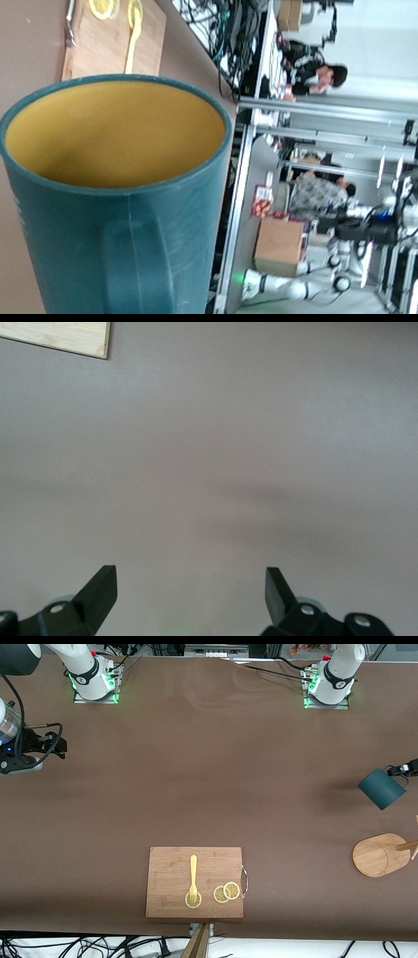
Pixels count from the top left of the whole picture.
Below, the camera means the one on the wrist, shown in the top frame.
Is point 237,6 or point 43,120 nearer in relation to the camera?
point 43,120

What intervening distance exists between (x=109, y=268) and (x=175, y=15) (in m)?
0.990

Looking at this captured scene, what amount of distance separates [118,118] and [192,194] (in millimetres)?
68

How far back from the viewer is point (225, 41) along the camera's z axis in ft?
4.841

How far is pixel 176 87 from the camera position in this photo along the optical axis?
0.175m

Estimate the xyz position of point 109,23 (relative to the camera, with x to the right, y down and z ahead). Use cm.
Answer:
(-16.4, -21.8, 70.6)

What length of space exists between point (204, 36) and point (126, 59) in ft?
1.813

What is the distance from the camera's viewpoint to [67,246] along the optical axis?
5.05 inches

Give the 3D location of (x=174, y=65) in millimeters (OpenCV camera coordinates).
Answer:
(-87, -222, 1068)

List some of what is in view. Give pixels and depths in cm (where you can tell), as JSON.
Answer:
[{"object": "board", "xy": [114, 26], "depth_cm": 72.5}, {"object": "cup", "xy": [114, 183]}]

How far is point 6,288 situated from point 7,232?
0.260 ft

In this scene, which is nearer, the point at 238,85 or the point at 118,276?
the point at 118,276

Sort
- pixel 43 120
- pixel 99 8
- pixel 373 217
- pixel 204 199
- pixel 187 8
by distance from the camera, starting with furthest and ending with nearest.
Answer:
pixel 187 8 > pixel 373 217 > pixel 99 8 > pixel 43 120 > pixel 204 199

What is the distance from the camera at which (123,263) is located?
11.2 cm

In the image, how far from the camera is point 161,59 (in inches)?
38.60

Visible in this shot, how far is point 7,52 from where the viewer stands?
1.664 feet

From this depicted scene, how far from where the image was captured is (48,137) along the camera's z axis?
0.163m

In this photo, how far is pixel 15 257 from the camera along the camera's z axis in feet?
1.863
